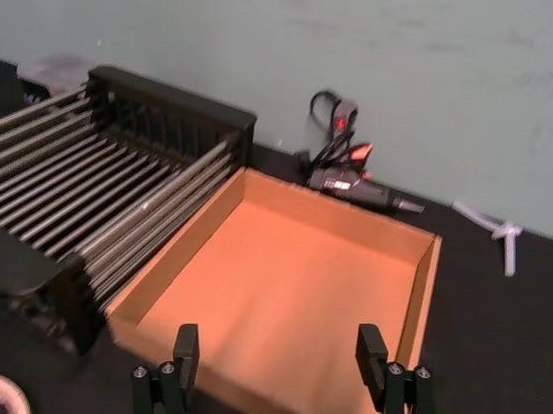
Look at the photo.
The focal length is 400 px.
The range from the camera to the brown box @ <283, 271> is 35.6cm.
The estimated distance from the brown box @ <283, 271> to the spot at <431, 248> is 13.3cm.
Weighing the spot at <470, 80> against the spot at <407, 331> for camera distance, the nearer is the spot at <407, 331>.
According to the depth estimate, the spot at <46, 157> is 43.0cm from the camera.
